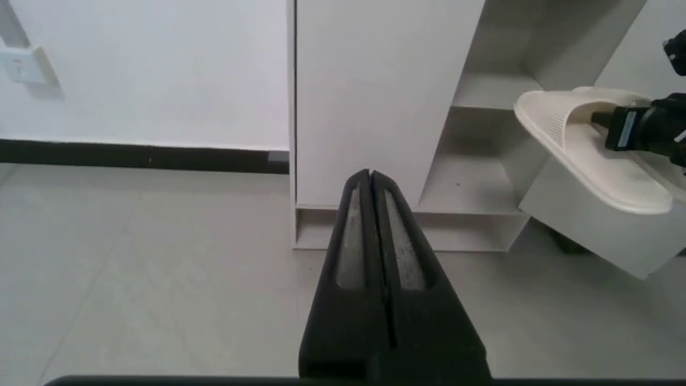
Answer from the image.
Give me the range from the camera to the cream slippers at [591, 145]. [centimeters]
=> 42.9
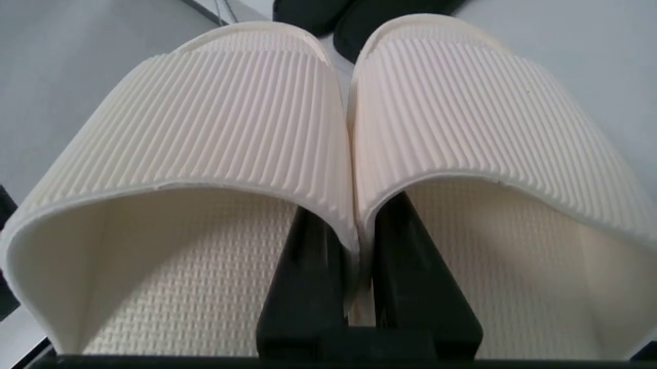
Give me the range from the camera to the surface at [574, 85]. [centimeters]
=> 29.7
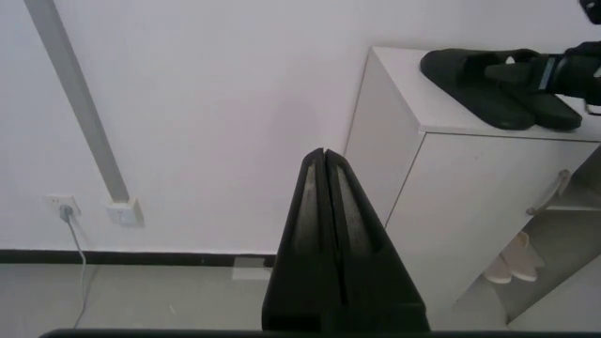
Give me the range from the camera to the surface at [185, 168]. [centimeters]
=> 80.4
